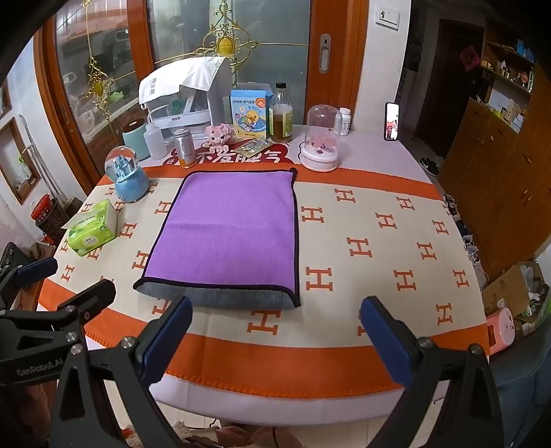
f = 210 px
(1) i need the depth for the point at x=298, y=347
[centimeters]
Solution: approx. 28.4 centimeters
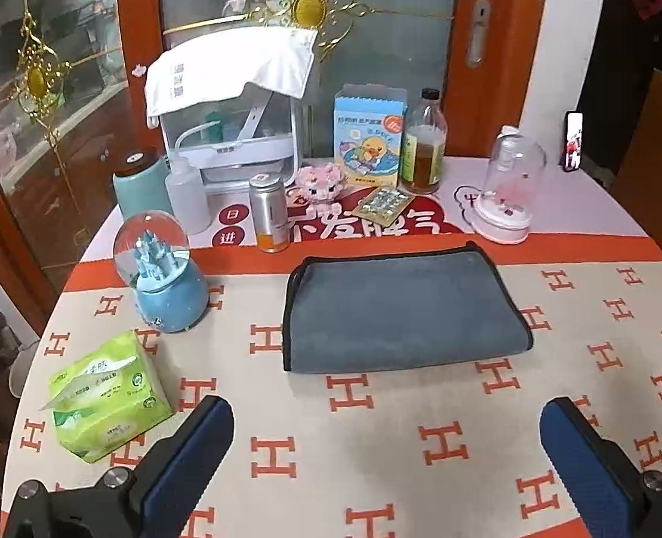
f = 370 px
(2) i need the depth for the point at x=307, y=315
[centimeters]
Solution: approx. 44.6 centimeters
